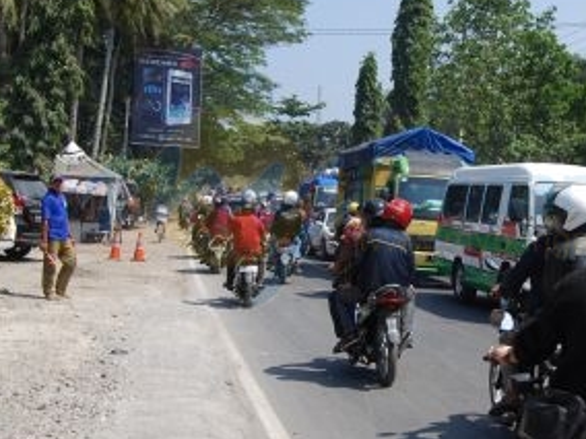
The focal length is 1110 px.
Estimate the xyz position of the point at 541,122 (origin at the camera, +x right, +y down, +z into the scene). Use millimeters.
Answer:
(7782, -3051, 34100)

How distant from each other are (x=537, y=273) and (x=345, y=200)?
22040 mm

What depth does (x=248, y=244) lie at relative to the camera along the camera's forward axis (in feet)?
55.8

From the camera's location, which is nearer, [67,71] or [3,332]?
[3,332]

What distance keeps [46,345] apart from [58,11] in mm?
26831

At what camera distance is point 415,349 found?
1298cm

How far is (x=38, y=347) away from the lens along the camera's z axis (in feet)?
38.5

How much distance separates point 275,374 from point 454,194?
8.94 m

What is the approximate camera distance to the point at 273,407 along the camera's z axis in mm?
9441

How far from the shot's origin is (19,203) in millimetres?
22201

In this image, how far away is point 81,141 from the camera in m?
51.6

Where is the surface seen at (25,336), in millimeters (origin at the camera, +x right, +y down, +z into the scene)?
(-2836, 1260, 12347)

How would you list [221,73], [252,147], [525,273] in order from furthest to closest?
[252,147], [221,73], [525,273]

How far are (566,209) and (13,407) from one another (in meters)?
4.48

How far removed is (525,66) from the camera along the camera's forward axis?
34919mm

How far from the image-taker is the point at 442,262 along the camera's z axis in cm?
2014

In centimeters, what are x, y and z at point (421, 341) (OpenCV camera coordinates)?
(160, 152, 1369)

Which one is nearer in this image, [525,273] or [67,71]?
[525,273]

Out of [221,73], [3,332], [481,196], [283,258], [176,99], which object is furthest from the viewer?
[221,73]

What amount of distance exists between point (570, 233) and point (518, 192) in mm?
10069

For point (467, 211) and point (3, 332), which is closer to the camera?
point (3, 332)

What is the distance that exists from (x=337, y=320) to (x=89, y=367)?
2408mm

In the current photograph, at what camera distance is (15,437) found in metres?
7.66
